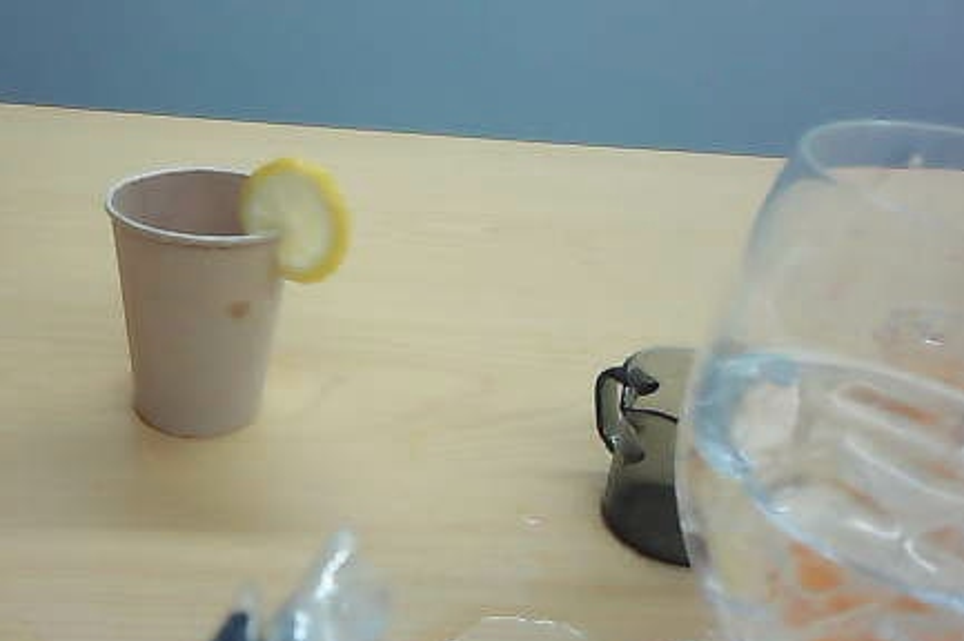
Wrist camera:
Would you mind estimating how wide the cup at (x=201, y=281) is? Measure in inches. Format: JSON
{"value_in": 2.3}
